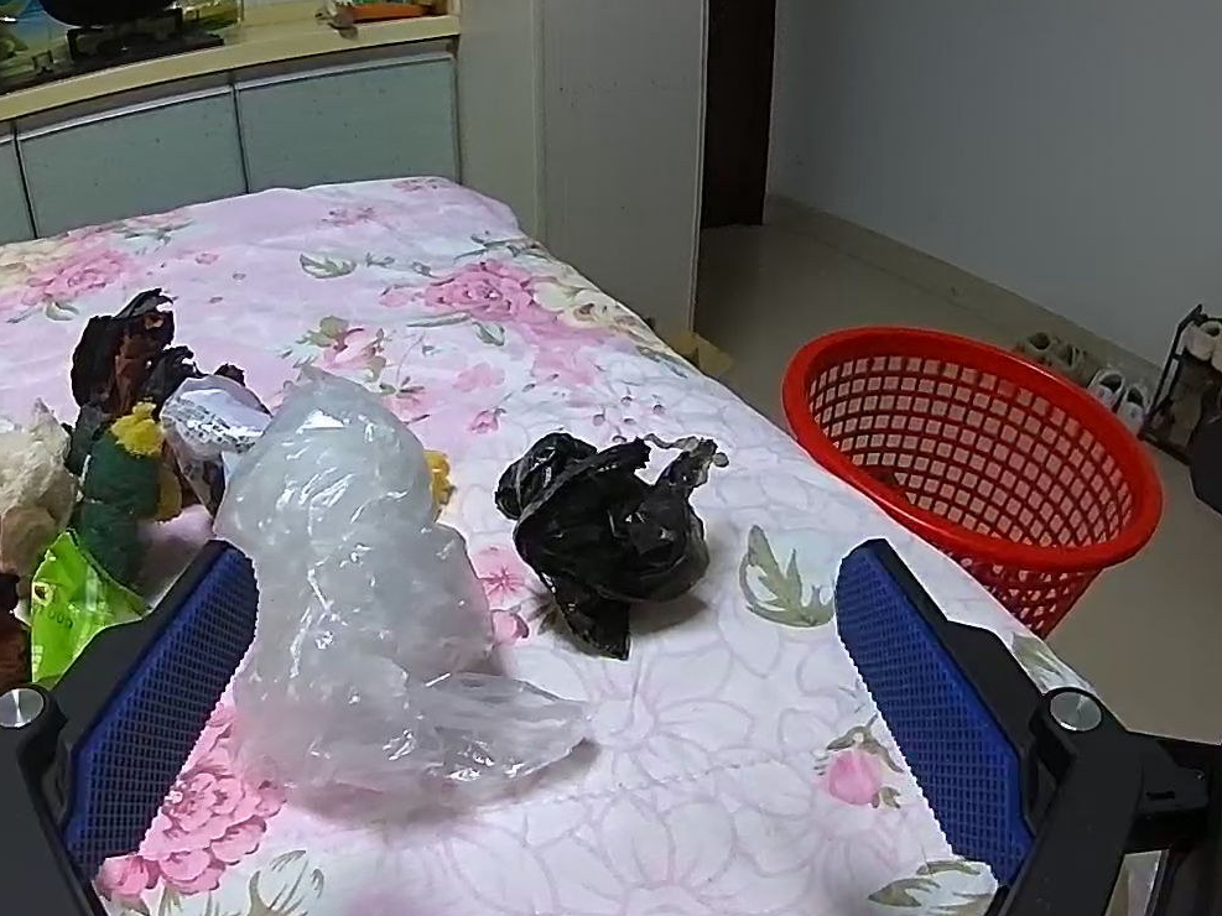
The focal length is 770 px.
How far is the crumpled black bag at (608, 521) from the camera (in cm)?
22.4
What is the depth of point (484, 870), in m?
0.14
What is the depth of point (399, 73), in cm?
120.1
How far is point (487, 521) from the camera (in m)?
0.26
